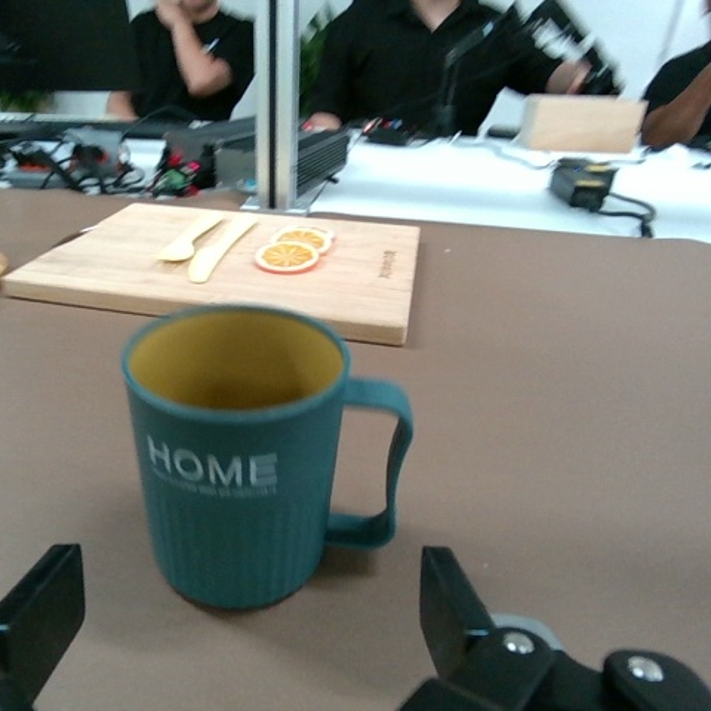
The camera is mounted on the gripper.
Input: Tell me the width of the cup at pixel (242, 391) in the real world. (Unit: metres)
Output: 0.104
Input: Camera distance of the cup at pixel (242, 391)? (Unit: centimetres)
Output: 23.5
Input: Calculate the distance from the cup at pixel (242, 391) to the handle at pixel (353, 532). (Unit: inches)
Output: 3.1
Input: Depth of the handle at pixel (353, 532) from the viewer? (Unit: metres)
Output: 0.248
